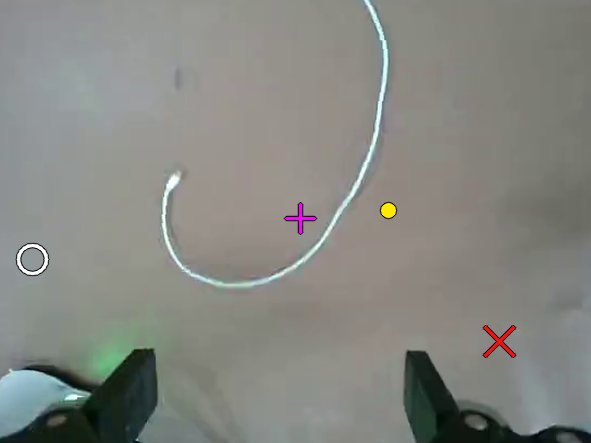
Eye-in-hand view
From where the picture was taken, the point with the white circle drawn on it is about 20.5 inches away.
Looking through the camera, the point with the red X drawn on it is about 17.7 inches away.
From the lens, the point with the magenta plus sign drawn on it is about 17.4 inches away.
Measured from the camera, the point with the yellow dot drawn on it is 16.7 inches away.
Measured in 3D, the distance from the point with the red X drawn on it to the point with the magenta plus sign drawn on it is 10.0 inches.
